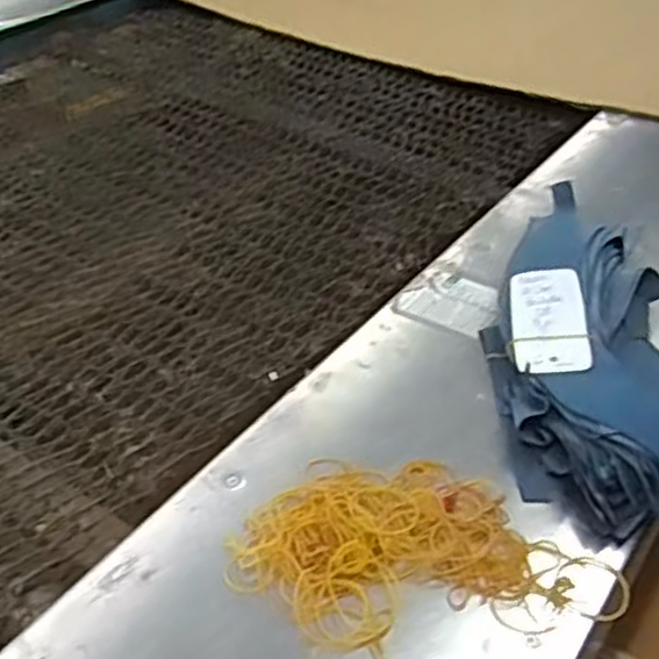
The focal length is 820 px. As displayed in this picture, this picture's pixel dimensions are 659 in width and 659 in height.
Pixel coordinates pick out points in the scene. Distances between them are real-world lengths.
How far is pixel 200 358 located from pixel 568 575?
0.345 metres

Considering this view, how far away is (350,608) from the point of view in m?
0.457

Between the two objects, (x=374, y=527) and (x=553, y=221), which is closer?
(x=374, y=527)

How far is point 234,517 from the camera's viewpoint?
515 millimetres

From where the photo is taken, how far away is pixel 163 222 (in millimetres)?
850

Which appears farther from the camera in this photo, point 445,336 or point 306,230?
point 306,230

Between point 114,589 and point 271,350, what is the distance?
264 millimetres

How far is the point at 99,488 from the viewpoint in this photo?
0.570m

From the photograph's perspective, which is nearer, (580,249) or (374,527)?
(374,527)

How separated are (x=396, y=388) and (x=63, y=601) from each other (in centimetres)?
27.4

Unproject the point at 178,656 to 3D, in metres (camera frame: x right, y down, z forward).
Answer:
(-0.083, 0.180, 0.440)

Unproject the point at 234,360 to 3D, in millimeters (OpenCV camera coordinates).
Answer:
(-79, 27, 679)

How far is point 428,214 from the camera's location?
2.823ft

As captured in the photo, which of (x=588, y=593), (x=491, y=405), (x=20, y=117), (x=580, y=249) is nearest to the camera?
(x=588, y=593)

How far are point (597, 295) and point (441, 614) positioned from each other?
0.958 feet

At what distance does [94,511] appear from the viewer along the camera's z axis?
1.816 feet

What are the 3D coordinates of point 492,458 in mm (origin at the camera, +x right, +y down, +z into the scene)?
(112, 89, 554)

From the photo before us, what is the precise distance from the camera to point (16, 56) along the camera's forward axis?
1158 millimetres

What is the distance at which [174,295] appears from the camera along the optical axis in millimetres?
753

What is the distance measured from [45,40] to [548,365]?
0.939 metres

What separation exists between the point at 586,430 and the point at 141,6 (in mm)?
1077

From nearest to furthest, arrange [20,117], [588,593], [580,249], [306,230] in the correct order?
[588,593] → [580,249] → [306,230] → [20,117]

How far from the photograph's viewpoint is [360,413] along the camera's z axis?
593 millimetres
